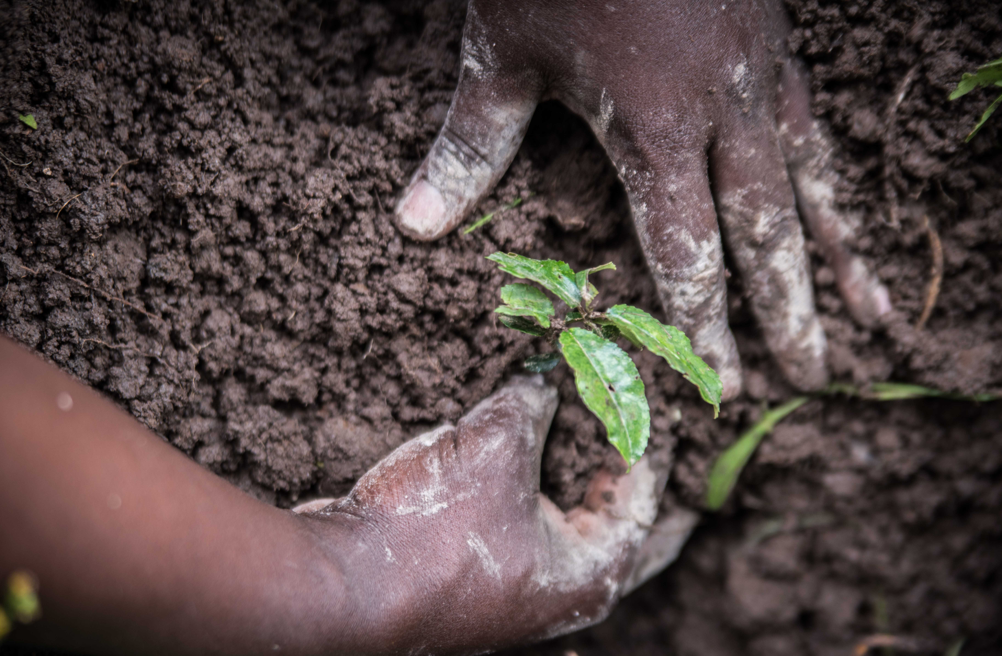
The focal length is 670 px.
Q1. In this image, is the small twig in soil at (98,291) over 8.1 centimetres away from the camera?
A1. yes

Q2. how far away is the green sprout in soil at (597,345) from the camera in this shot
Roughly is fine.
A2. 18 centimetres

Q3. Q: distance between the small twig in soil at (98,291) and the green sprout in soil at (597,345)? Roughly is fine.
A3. 15 centimetres

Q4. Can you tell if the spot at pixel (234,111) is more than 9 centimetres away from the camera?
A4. yes

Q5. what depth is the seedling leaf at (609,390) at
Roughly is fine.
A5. 18 centimetres

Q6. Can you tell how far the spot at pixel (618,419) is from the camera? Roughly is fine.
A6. 17 centimetres

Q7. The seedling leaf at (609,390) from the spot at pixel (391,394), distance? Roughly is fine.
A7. 9 centimetres

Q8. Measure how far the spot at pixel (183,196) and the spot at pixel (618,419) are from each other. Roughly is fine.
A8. 15 centimetres

